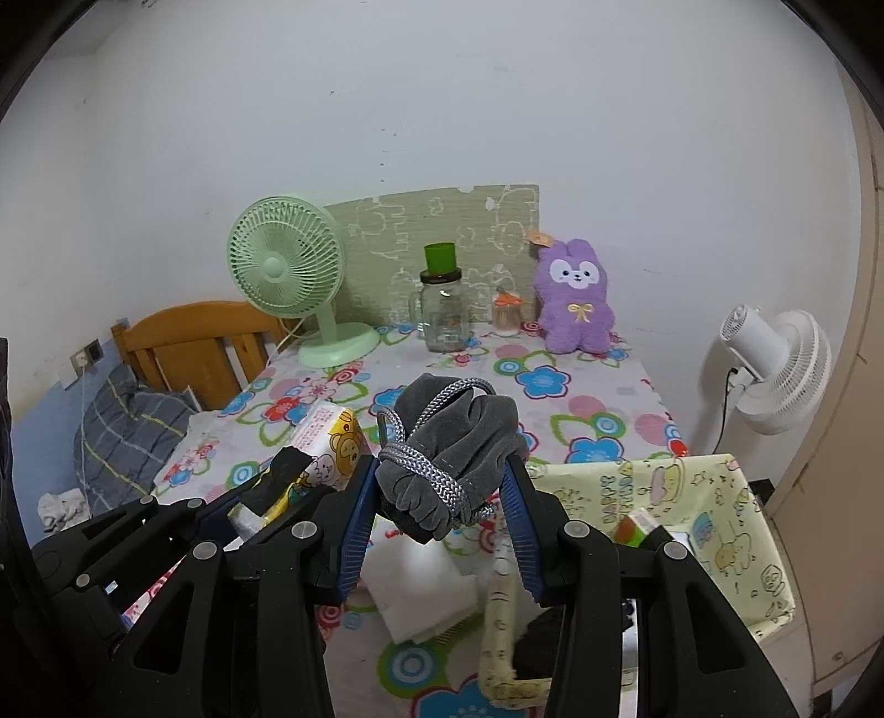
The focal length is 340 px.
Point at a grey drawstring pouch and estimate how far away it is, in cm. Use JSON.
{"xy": [446, 439], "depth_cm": 11.8}
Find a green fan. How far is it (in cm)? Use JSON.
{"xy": [287, 263], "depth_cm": 47.4}
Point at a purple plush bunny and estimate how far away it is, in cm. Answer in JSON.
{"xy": [569, 280], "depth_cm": 54.7}
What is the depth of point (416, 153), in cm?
56.0
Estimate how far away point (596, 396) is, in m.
0.452
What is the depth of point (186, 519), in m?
0.098
